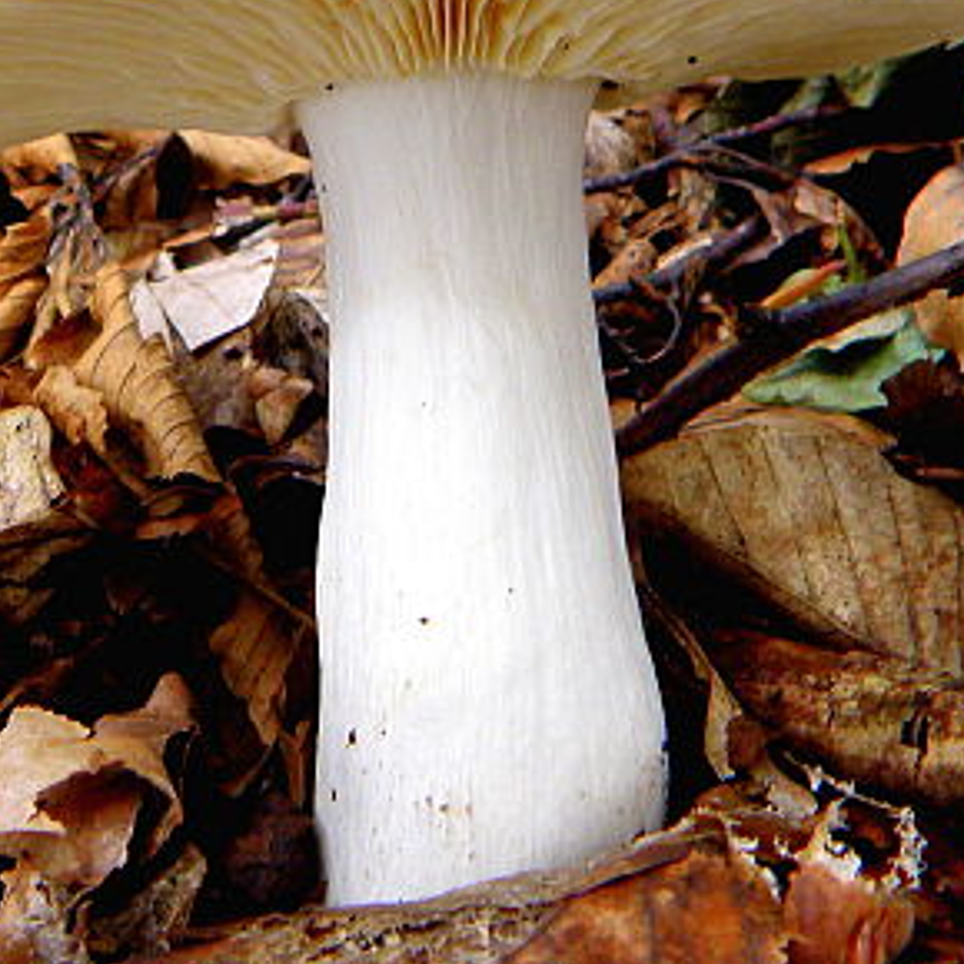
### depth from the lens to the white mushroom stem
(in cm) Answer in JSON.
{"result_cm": 14.7}

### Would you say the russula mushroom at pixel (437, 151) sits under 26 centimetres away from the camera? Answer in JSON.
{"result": true}

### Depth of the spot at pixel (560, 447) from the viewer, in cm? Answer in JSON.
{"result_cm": 15.1}

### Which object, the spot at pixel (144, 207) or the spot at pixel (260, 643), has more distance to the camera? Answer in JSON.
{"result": "spot at pixel (144, 207)"}

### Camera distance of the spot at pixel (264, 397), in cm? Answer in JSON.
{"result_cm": 19.2}

